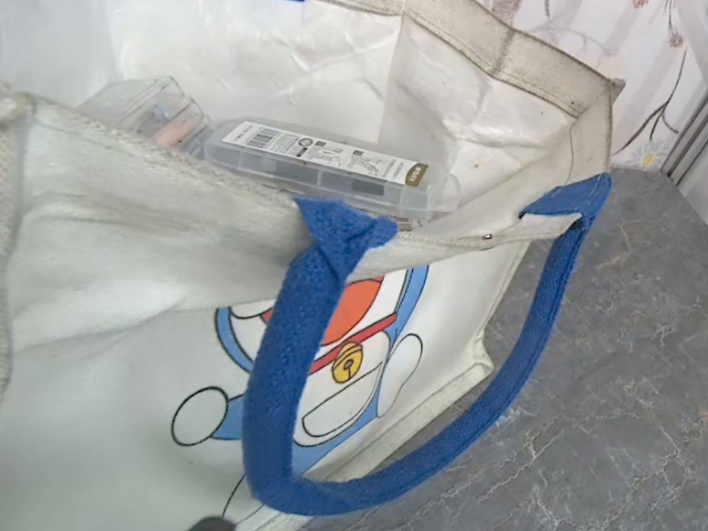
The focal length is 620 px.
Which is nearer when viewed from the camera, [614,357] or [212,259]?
[212,259]

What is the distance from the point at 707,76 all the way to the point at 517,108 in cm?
11.8

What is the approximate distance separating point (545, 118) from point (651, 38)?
1.566ft

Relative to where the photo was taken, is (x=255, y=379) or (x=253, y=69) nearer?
(x=255, y=379)

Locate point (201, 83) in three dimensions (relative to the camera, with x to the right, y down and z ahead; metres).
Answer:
(-0.079, -0.096, 0.373)

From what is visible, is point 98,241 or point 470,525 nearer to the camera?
point 98,241

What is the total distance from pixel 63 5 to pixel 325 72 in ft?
0.39

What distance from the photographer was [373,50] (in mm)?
345

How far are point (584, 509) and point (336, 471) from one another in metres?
0.17

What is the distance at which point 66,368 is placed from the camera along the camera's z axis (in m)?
0.22

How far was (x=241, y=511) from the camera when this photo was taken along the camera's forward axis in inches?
12.66

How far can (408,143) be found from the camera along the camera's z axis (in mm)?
360

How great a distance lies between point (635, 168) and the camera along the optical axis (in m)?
0.82

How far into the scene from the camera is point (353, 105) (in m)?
0.37

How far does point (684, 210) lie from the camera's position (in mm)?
726

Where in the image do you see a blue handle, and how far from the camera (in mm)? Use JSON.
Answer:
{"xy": [296, 378], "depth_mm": 202}

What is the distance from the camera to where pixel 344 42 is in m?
0.35

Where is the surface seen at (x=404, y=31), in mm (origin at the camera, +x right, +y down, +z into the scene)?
(28, -119, 331)
